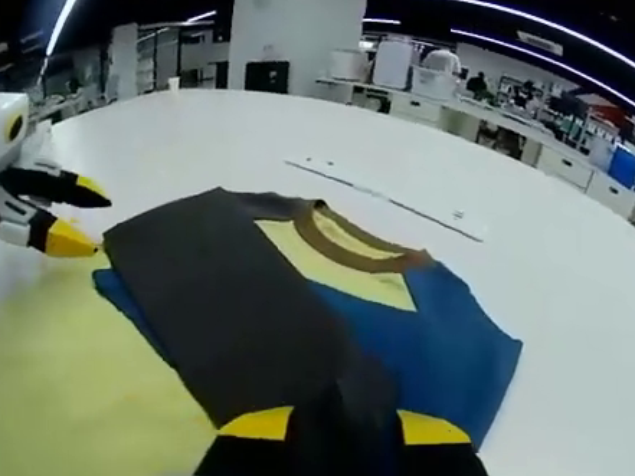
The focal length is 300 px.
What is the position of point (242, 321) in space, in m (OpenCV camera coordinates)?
(-0.047, 0.051, 0.180)

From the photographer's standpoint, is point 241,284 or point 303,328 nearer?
point 303,328

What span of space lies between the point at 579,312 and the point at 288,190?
352 millimetres

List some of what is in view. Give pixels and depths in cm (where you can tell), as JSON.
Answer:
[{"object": "shirt", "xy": [295, 304], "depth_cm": 19.6}, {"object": "yellow template", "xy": [51, 390]}]

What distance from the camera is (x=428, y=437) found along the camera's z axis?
80mm

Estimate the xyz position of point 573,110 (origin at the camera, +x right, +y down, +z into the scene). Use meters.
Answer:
(4.191, -2.328, 3.401)

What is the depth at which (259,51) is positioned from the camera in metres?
2.541

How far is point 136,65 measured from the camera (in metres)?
4.107

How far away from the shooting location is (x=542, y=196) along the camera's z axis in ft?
1.520

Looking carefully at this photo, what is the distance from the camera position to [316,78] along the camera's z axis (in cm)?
264.5

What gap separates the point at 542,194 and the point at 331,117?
20.51 inches

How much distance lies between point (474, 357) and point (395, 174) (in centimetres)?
31.7

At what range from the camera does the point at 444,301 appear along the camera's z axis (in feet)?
0.696

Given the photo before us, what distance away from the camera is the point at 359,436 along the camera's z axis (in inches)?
4.07

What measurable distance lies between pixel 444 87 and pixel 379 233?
215.4 cm

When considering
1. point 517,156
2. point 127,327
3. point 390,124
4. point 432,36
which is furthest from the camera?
point 432,36

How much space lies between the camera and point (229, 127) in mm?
615

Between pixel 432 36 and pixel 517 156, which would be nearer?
pixel 517 156
